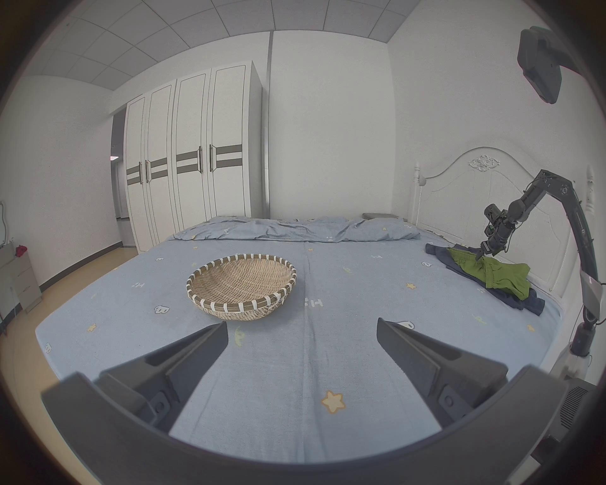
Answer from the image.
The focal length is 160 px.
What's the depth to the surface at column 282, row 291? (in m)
Close to 0.336 m.
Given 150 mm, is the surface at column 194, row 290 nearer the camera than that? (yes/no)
No.
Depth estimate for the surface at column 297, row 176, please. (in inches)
It's about 70.8 in away.
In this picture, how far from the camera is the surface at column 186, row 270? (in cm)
55.0 cm, roughly.
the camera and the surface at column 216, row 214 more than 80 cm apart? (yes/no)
Yes.
